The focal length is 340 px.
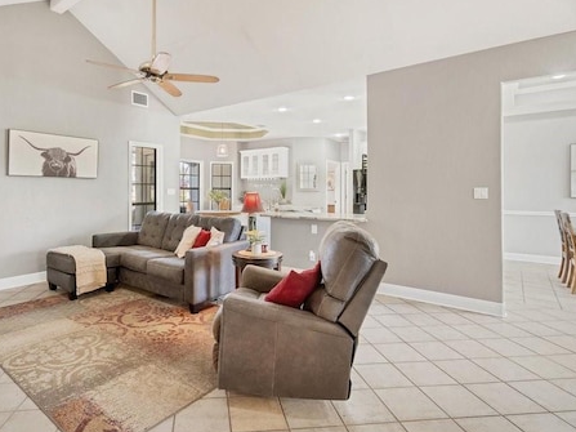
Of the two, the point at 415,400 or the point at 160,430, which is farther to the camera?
the point at 415,400

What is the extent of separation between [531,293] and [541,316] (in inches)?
36.3

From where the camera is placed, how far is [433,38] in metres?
3.67

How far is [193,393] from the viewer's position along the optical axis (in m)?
2.13

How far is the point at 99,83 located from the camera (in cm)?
479

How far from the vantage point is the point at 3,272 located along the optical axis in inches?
155

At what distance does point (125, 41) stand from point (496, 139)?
488 cm

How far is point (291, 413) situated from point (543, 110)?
20.7 ft

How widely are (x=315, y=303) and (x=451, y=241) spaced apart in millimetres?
2454

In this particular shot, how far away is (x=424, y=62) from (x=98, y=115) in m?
4.46

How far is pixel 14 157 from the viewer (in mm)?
3917

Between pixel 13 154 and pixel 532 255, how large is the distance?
8.18m

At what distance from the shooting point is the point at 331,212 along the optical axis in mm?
6014

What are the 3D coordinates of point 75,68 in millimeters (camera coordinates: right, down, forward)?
(-3088, -2133, 4482)

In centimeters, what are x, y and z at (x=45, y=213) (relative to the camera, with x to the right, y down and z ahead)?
(-335, -4, 432)

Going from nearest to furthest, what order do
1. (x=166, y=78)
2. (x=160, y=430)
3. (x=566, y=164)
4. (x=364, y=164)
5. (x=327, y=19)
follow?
(x=160, y=430)
(x=166, y=78)
(x=327, y=19)
(x=566, y=164)
(x=364, y=164)

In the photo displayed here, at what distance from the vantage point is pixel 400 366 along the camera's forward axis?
269 cm

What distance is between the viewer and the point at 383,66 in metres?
4.10

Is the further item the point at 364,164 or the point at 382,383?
the point at 364,164

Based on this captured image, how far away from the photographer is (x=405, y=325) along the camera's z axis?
11.5 ft

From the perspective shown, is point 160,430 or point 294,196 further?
point 294,196

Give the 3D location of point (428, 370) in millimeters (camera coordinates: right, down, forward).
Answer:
(958, 1077, 2662)

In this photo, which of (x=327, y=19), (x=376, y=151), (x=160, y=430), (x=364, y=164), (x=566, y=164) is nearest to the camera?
(x=160, y=430)
